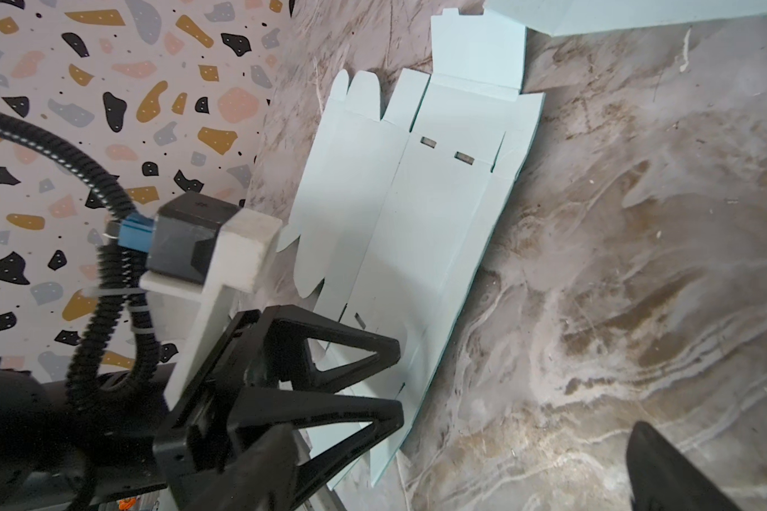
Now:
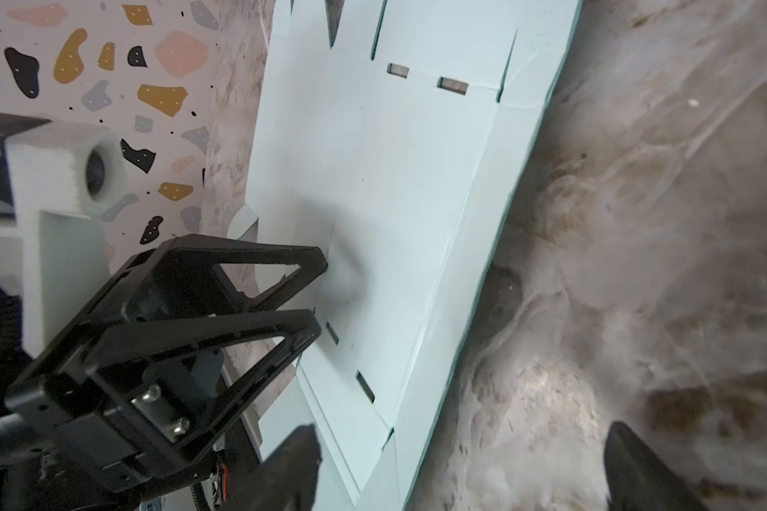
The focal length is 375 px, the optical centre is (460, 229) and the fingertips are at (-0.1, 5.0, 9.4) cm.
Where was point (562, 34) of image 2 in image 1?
[526, 143]
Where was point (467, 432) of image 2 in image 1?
[461, 379]
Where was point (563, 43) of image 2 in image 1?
[526, 148]
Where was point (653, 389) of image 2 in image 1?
[567, 333]
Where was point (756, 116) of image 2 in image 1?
[616, 190]
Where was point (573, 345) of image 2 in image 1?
[528, 314]
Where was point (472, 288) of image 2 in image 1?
[470, 282]
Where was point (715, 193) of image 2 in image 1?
[599, 227]
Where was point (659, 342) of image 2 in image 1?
[571, 307]
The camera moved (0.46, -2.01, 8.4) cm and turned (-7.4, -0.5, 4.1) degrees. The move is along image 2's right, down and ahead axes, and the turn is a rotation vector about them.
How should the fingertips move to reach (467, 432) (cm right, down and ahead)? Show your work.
Match in image 1: (461, 379)
Lens distortion: small
Without the rotation = (461, 379) rotated by (7.4, 0.5, -4.1) degrees = (473, 325)
Disparity in y = 325 - 432 = -107 px
Pixels from centre = 325 - 229 = 96 px
Depth = (focal length * move down - pixels from centre * move ahead) / disparity = (375 * (-2.01) - 96 * 8.4) / (-107) = (-753.75 - 806.4) / (-107) = -1560.15 / (-107) = 14.6 cm
Right of the camera ≈ 0.3 cm
Down from the camera ≈ 7.4 cm
From the fingertips = (right, down, depth) - fingertips = (0.3, 7.4, 14.6) - (-0.1, 5.0, 9.4) = (0.4, 2.4, 5.2) cm
Would the fingertips close on that exact spot? no
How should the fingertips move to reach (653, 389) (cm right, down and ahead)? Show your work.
Match in image 1: (567, 333)
Lens distortion: small
Without the rotation = (567, 333) rotated by (7.4, 0.5, -4.1) degrees = (573, 275)
Disparity in y = 275 - 389 = -114 px
Pixels from centre = 275 - 229 = 46 px
Depth = (focal length * move down - pixels from centre * move ahead) / disparity = (375 * (-2.01) - 46 * 8.4) / (-114) = (-753.75 - 386.4) / (-114) = -1140.15 / (-114) = 10.0 cm
Right of the camera ≈ 5.1 cm
Down from the camera ≈ 4.0 cm
From the fingertips = (right, down, depth) - fingertips = (5.1, 4.0, 10.0) - (-0.1, 5.0, 9.4) = (5.2, -1.0, 0.6) cm
Would the fingertips close on that exact spot? no
